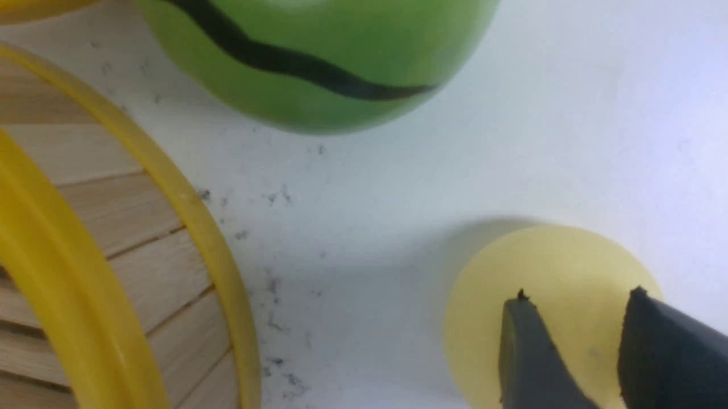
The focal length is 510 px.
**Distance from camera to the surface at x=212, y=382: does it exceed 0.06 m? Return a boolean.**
True

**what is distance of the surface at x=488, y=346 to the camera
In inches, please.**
5.2 in

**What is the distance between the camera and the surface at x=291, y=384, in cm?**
16.1 cm

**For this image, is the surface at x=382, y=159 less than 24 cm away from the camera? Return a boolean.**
True

